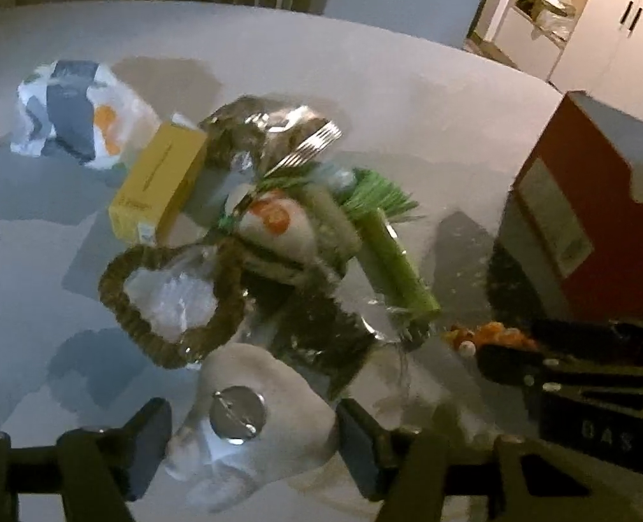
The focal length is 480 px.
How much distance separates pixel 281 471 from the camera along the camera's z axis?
123 millimetres

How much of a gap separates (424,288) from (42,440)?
218 millimetres

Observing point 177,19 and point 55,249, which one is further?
point 177,19

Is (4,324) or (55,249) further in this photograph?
(55,249)

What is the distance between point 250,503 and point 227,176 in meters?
0.199

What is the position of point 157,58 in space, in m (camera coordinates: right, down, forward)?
(-0.141, -0.185, 0.382)

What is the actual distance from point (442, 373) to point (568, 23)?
260.5cm

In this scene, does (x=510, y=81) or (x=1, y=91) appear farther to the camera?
(x=510, y=81)

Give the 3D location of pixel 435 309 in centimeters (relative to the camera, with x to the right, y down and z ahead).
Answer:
(6.6, 2.7, 26.7)

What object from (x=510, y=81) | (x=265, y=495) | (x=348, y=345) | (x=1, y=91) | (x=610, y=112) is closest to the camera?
(x=265, y=495)

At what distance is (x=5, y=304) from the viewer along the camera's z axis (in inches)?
8.01

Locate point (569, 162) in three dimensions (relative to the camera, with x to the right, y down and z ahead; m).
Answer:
(0.191, -0.078, 0.324)

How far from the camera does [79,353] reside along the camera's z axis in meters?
0.201

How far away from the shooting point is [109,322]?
21.6 centimetres

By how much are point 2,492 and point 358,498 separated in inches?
6.70

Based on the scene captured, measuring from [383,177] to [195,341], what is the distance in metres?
0.198

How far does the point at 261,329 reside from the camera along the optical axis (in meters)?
0.216

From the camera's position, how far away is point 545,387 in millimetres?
161

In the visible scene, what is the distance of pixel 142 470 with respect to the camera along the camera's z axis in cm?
9.4

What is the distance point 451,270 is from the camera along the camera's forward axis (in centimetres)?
30.2

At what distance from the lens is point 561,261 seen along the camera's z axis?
1.101ft

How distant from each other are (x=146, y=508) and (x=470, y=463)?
0.480ft

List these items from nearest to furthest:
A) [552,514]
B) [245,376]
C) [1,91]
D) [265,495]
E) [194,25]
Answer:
[552,514] < [245,376] < [265,495] < [1,91] < [194,25]
